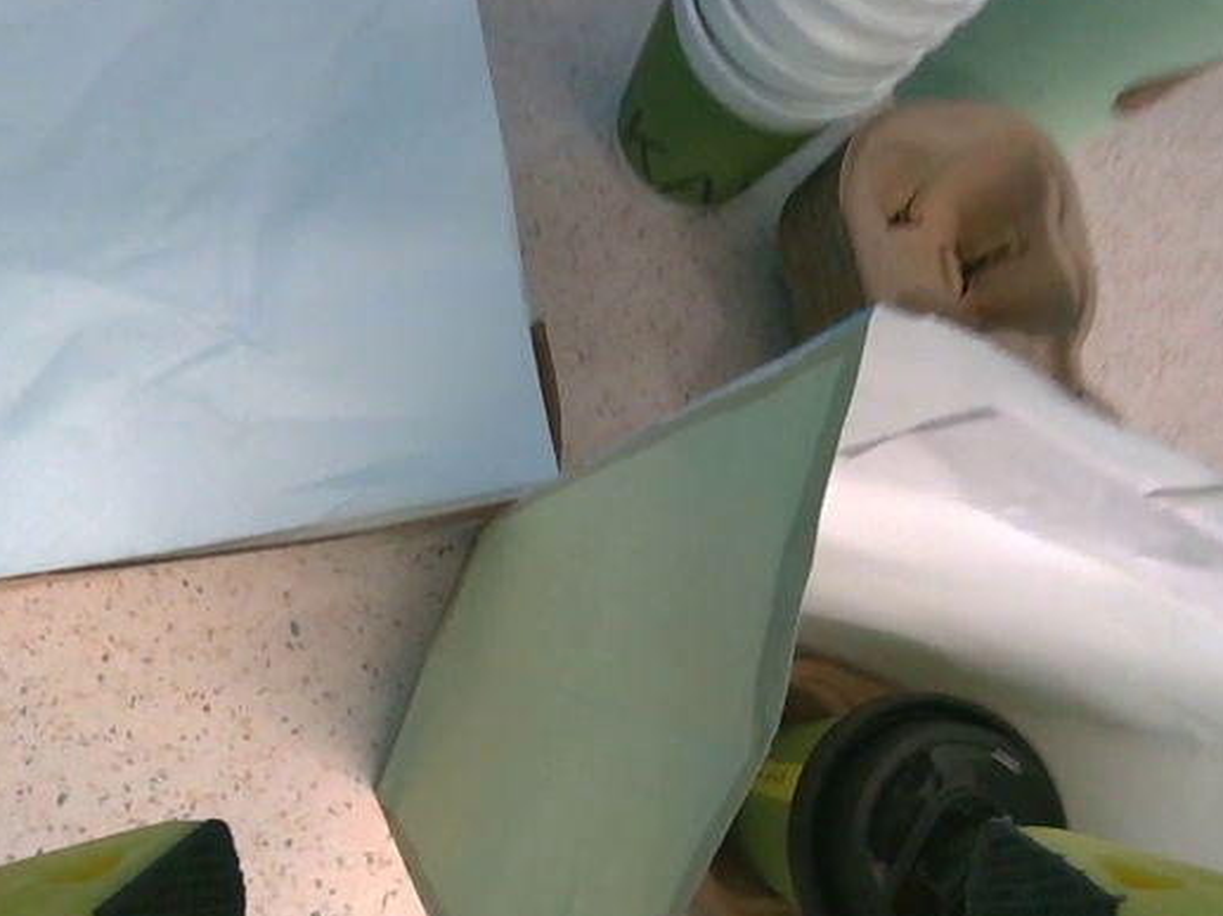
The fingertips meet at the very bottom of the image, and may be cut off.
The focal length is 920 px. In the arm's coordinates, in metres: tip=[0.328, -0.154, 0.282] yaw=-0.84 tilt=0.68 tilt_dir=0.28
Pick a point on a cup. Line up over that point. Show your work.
Cup: at (869, 805)
Going straight down, the gripper lands at: (371, 712)
Gap right in the picture ≈ 0.126 m
Gap up in the picture ≈ -0.020 m
Picture right, in the arm's axes = (cos(yaw), sin(yaw)) = (cos(-0.84), sin(-0.84)) = (0.667, -0.745)
Picture up, in the arm's axes = (-sin(yaw), cos(yaw)) = (0.745, 0.667)
Move = gap right * picture right + gap up * picture up = 0.126 * (0.667, -0.745) + (-0.020) * (0.745, 0.667) = (0.069, -0.107) m
Goal = tip + move = (0.328, -0.154) + (0.069, -0.107) = (0.397, -0.261) m
Length of the move = sqrt(0.069^2 + (-0.107)^2) = 0.127 m
Lined up already (within 0.02 m)? 0.127 >= 0.02, so no
